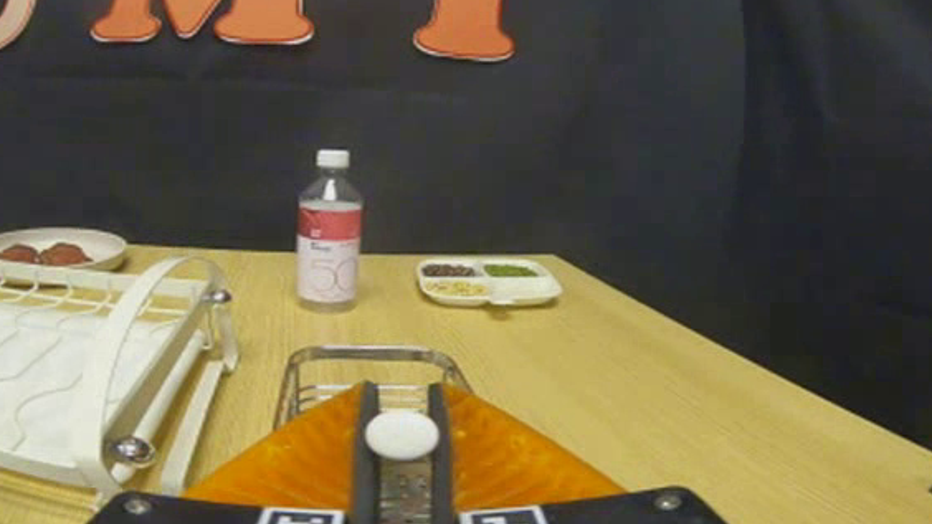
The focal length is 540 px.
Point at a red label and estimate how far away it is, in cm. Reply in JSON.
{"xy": [328, 230], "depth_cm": 51.3}
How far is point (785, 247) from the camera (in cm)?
72.0
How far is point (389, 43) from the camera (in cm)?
75.7
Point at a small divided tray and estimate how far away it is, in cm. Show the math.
Location: (489, 280)
Opposite edges: (417, 283), (559, 283)
Size in the image = 559 − 417 = 142 px
Real size ≈ 16.9 cm
Distance from the camera = focal length × real size ÷ size in the image = 540 × 16.9 ÷ 142 = 64.3 cm
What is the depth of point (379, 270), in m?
0.687
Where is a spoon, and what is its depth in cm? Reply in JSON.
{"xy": [404, 437], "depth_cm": 10.5}
